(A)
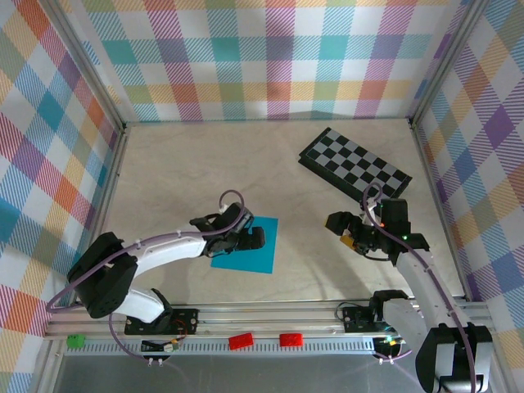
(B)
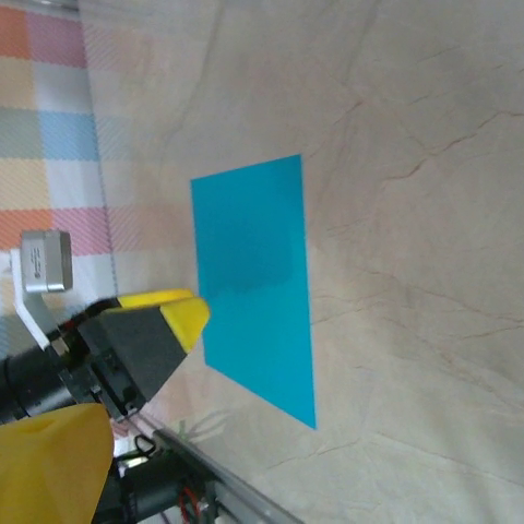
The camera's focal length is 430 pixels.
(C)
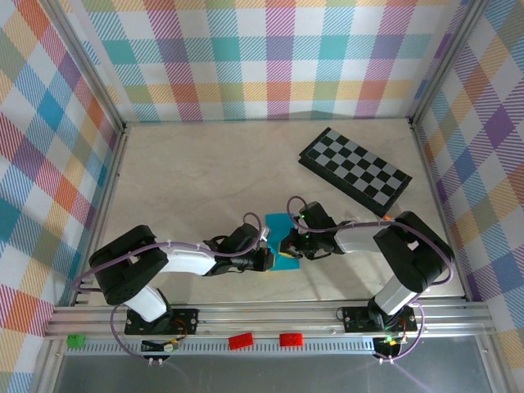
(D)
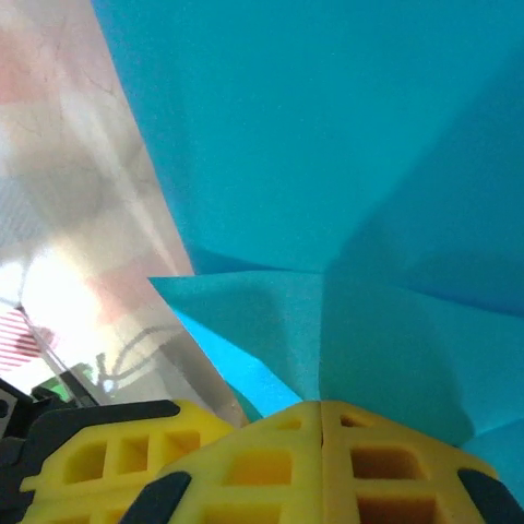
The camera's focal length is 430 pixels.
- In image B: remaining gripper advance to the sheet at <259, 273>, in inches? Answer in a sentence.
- Only counting the approach direction, the sheet at <259, 273> is forward of the fingertip plane by 9.1 inches.
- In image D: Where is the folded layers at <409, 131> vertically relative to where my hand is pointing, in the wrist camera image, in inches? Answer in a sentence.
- In the end effector frame, the vertical misalignment between the approach axis and the folded layers at <409, 131> is 2.5 inches up.
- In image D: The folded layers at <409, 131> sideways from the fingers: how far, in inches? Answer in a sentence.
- Relative to the jaws, the side-to-side position of the folded layers at <409, 131> is 0.4 inches to the right.
